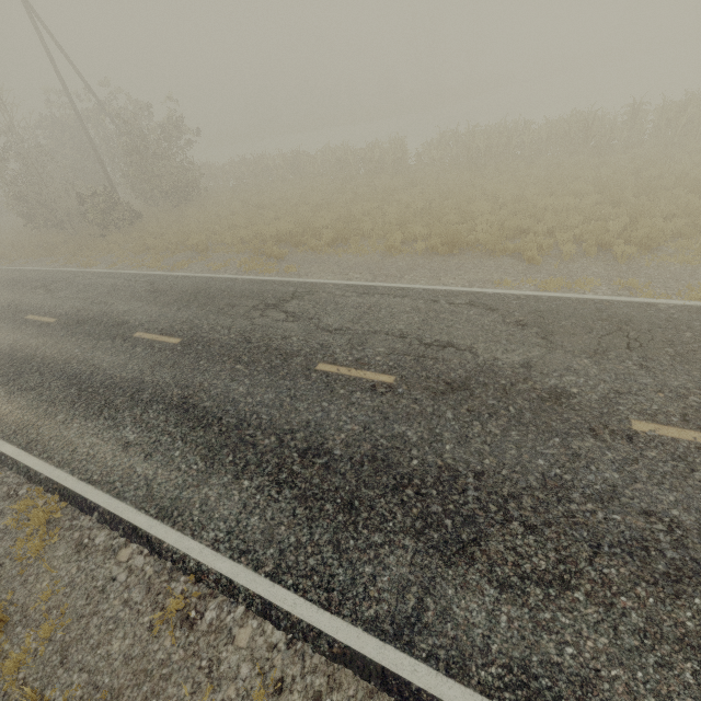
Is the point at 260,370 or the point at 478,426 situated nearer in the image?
the point at 478,426

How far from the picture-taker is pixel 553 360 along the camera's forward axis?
6043mm

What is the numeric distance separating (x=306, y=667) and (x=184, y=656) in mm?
1428

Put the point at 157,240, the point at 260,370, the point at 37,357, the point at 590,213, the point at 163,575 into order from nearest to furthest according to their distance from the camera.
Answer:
the point at 163,575 → the point at 260,370 → the point at 37,357 → the point at 590,213 → the point at 157,240

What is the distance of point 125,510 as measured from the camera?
534 cm

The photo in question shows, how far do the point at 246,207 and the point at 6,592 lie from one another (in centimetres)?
1873

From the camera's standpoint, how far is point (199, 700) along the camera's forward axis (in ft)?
11.8

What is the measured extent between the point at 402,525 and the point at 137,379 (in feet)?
21.8

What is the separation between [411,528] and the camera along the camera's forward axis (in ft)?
14.2

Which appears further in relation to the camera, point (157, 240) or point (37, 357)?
point (157, 240)

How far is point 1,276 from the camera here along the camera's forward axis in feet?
55.8

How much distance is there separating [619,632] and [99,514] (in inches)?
267

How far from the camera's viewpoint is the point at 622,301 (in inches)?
281

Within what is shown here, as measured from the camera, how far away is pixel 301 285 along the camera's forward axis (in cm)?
1038

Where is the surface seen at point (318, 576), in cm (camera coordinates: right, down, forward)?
(-38, 266, 412)

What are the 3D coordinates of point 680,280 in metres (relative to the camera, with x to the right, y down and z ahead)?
(7.17, -1.51, 7.61)

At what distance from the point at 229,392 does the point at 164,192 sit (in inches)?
779

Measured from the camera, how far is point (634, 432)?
4.73 meters

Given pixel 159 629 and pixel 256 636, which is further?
pixel 159 629

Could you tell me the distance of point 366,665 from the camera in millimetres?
3480

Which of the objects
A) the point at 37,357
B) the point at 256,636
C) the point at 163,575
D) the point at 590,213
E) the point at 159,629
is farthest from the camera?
the point at 590,213
